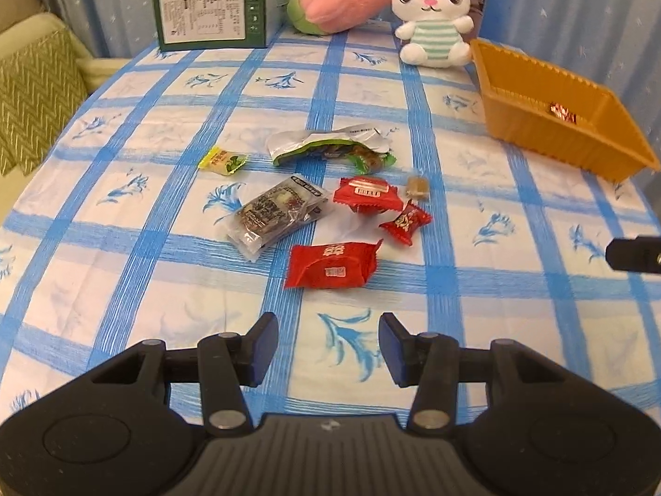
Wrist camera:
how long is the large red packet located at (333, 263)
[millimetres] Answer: 63
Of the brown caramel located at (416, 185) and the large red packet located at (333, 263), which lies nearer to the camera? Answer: large red packet
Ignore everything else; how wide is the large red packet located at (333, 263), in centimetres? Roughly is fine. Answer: 3
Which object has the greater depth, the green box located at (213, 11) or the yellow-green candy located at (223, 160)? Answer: green box
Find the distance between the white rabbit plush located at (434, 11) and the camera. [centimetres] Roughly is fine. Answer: 42
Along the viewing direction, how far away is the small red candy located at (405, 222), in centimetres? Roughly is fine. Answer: 27
